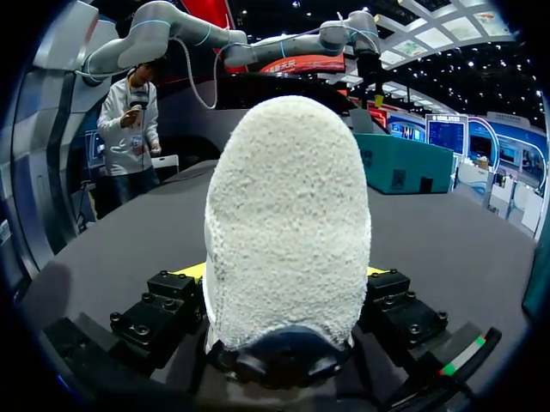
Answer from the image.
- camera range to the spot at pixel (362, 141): 477 millimetres
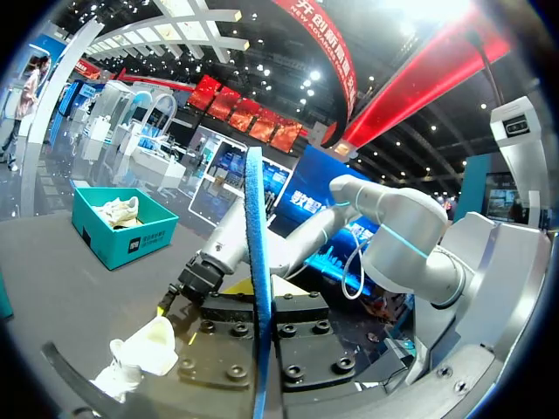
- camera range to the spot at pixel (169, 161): 4446 millimetres
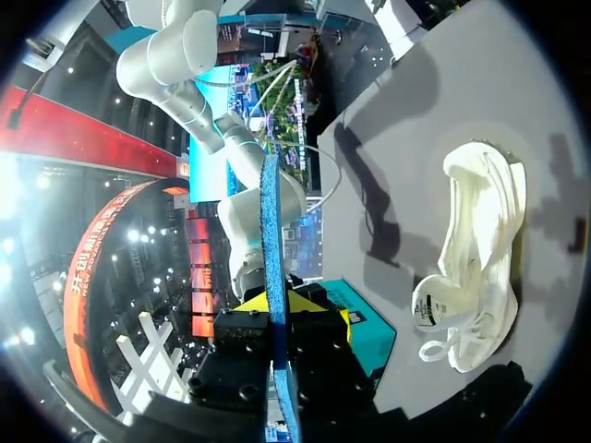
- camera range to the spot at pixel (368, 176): 489 millimetres
